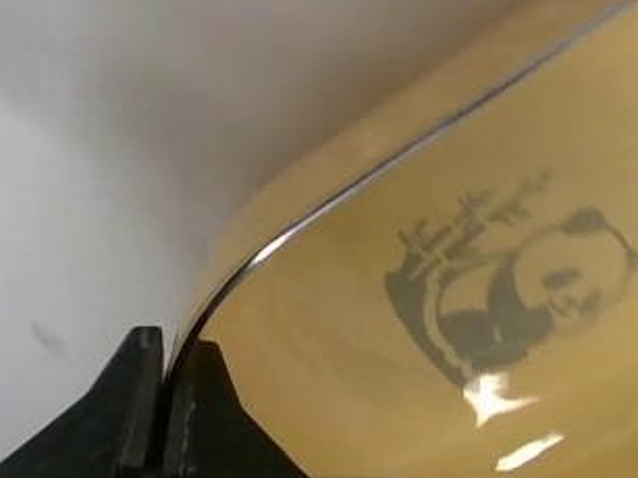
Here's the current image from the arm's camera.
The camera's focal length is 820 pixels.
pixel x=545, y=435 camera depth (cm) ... 20.7
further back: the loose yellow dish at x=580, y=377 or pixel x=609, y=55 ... loose yellow dish at x=580, y=377
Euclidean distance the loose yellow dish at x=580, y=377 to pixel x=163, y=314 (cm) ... 10.0
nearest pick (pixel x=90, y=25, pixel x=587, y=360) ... pixel x=90, y=25
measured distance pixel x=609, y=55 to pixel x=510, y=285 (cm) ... 5.2
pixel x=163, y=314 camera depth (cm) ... 18.9
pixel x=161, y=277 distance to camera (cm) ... 18.3
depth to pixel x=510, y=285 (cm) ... 18.5
